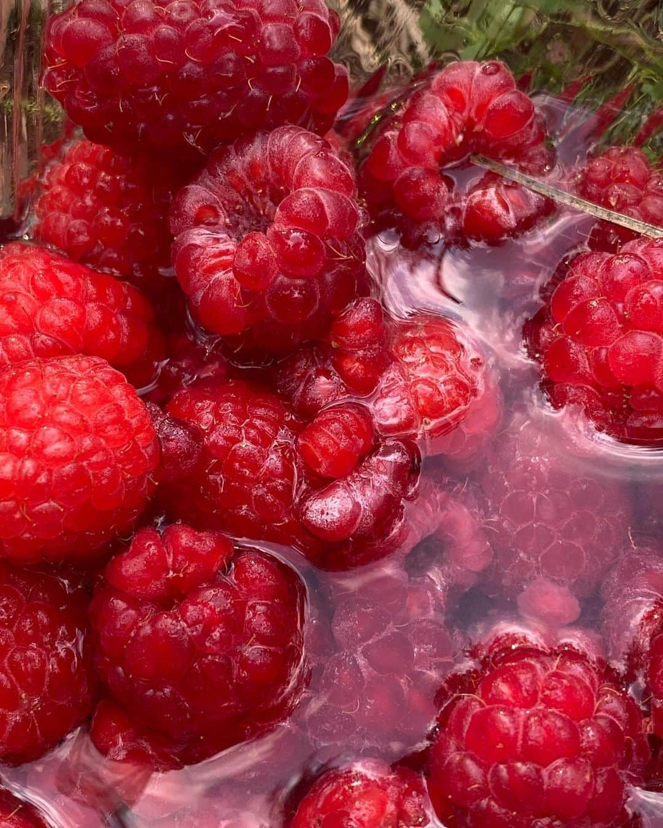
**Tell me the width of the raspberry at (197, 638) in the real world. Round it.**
2 cm

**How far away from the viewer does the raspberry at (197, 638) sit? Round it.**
11 cm

